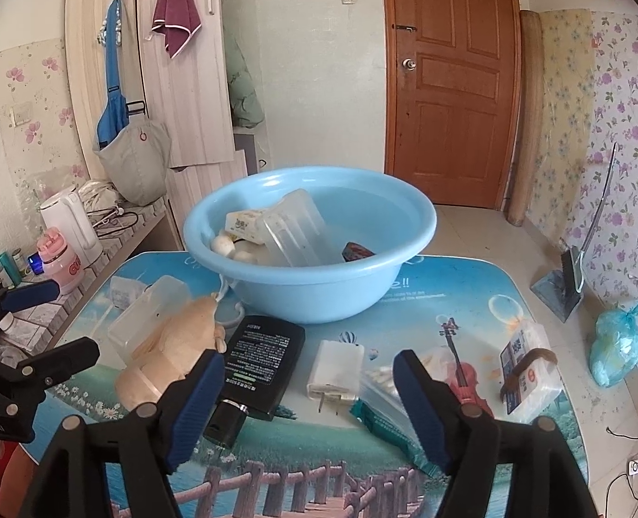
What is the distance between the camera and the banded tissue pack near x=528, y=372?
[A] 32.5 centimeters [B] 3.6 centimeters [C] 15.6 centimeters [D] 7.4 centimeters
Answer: C
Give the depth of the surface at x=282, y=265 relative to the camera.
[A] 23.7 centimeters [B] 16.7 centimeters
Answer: A
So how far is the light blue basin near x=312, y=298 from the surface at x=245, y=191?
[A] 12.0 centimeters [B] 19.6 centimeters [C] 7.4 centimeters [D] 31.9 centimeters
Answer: B
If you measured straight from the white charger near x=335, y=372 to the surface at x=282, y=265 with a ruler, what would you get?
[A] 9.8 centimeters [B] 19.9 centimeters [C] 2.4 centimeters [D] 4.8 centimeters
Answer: A
